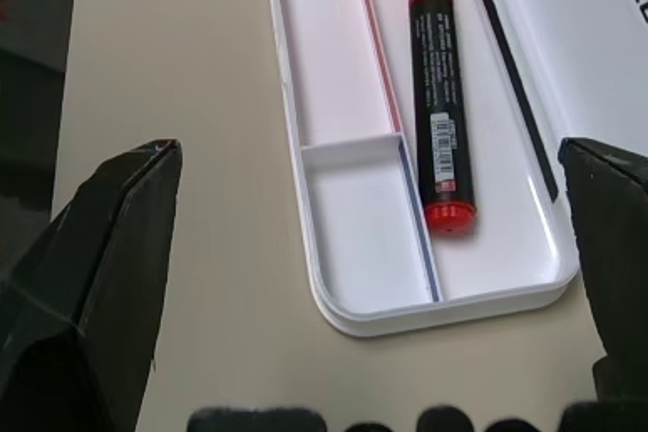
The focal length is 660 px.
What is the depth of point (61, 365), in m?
0.08
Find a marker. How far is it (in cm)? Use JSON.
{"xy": [447, 188], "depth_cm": 21.8}
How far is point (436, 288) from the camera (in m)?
0.21
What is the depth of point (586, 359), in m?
0.21
